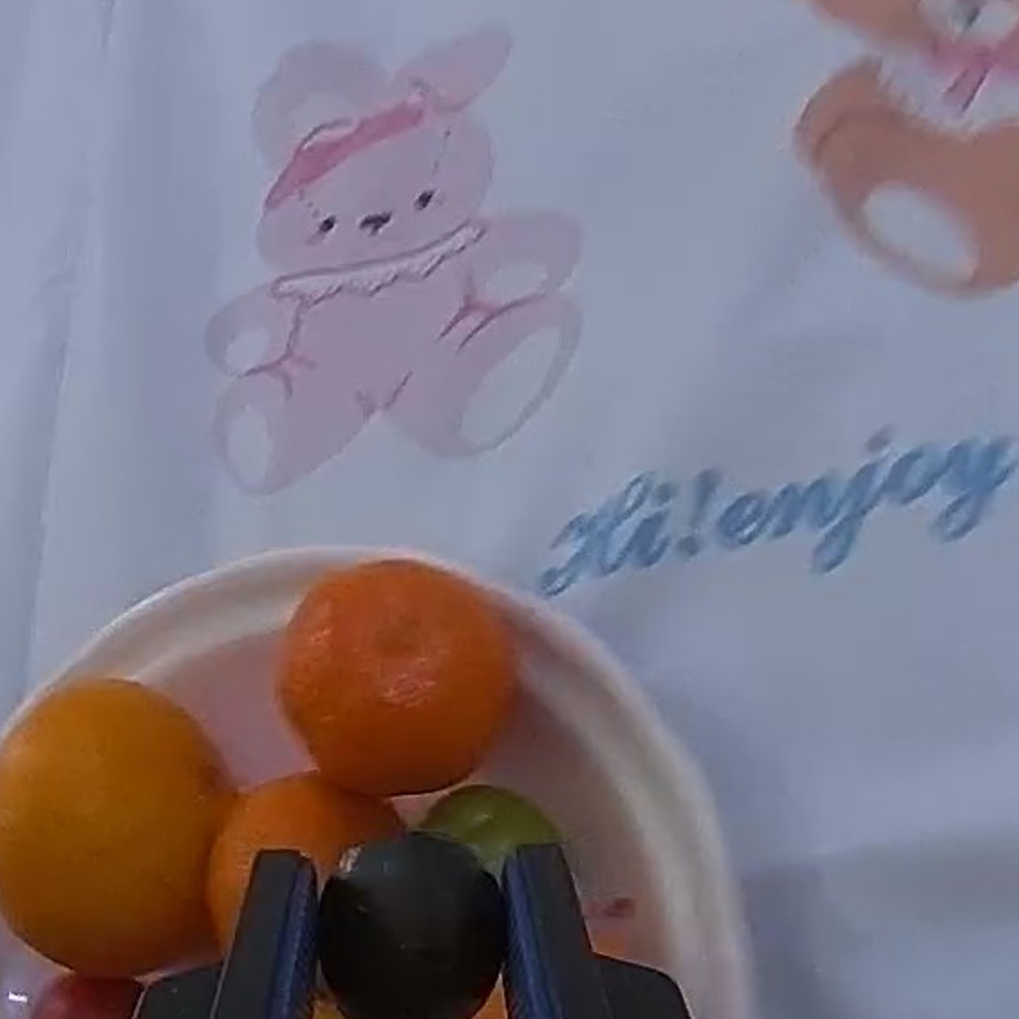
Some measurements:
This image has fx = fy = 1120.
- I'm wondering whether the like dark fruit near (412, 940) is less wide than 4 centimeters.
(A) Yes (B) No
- (A) Yes
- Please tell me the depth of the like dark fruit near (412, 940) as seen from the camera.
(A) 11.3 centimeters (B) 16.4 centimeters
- (A) 11.3 centimeters
